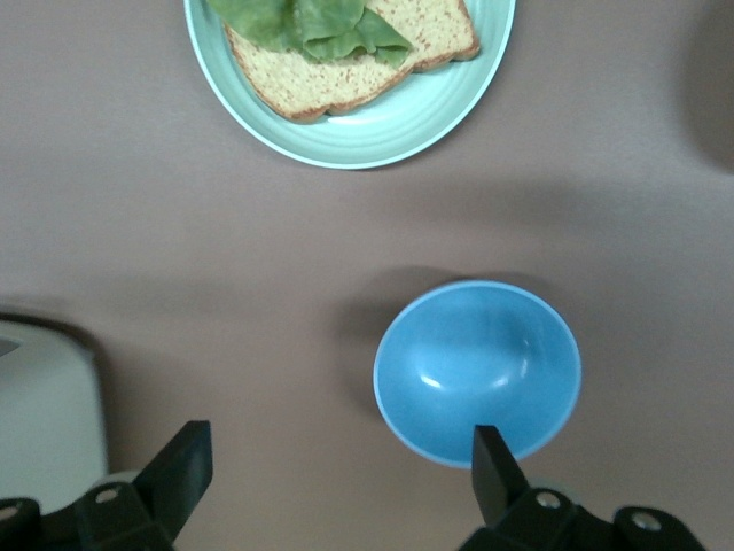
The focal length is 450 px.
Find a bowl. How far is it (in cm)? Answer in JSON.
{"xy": [477, 352], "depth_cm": 34.0}
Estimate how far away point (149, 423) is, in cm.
37.8
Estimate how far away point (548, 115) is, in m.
0.300
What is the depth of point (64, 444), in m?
0.318
